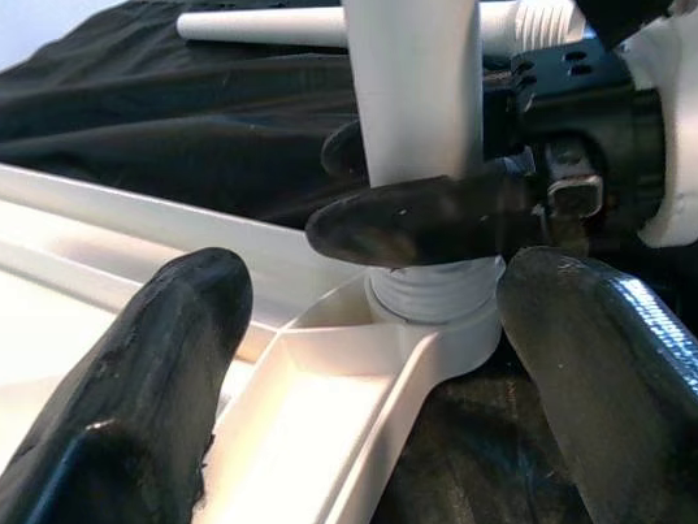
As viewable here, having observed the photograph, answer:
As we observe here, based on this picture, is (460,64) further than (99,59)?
No

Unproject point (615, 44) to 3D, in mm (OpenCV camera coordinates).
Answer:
(66, -53, 130)

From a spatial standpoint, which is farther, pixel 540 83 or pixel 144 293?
pixel 540 83

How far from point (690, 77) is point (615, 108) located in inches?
0.68

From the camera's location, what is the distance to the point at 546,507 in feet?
0.564

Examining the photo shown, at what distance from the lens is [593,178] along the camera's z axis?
0.135 meters

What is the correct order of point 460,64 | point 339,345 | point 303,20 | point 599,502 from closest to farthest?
point 599,502
point 460,64
point 339,345
point 303,20

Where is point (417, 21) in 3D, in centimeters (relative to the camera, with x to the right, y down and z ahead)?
(1.8, -6.2, 13.4)

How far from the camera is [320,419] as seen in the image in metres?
0.183

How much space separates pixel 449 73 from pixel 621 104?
0.147ft

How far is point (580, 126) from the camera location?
14.0cm

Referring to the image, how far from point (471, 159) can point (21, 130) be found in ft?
1.185

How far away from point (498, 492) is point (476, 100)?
12.5cm

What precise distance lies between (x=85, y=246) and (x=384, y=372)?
19.0 centimetres

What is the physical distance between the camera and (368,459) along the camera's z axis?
6.50 inches

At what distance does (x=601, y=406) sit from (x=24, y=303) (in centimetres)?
28.0

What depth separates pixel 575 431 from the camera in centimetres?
7.9

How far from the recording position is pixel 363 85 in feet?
0.504

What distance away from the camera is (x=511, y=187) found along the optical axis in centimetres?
14.5

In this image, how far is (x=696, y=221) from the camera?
0.461ft

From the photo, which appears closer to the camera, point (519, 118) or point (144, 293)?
point (144, 293)

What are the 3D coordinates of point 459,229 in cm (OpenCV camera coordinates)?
(3.1, -0.9, 15.0)

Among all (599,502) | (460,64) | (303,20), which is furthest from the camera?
(303,20)
